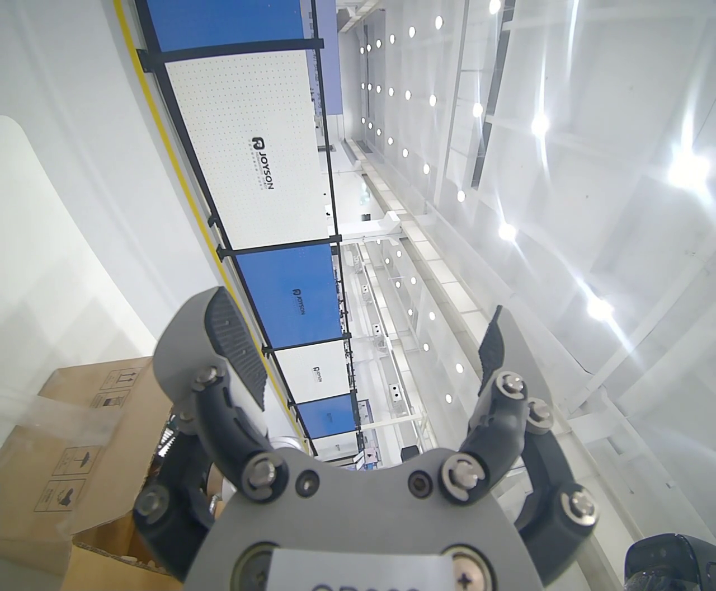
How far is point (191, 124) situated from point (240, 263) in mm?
1262

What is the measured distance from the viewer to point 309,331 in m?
3.537

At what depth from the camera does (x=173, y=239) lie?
185.3cm

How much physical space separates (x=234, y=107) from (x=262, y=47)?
444 millimetres

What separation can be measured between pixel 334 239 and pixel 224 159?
1191mm

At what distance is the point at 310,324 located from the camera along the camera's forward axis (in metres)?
3.463

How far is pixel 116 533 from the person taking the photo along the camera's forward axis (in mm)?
406

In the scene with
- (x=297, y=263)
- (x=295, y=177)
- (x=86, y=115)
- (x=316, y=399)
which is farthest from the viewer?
(x=316, y=399)

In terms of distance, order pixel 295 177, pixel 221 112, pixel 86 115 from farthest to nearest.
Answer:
pixel 295 177, pixel 221 112, pixel 86 115

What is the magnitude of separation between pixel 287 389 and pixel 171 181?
10.779 ft

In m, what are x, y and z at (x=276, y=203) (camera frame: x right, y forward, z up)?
(-0.796, 2.446, 0.845)

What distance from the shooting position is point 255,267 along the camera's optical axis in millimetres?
2808

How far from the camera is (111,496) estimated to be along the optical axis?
246mm

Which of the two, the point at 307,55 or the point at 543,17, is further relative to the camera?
the point at 543,17

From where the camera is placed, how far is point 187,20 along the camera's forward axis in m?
1.560

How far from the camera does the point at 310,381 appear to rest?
4227mm

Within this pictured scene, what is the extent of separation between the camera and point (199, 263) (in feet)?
7.204

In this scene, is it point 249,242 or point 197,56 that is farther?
point 249,242

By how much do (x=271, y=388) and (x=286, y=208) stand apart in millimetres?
2511

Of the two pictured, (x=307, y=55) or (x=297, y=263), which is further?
(x=297, y=263)

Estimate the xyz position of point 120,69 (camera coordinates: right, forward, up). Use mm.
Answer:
(-1431, 1409, 1331)

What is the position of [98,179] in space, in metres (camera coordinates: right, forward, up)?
(-1.307, 1.226, 0.569)

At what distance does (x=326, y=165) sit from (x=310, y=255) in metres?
0.903
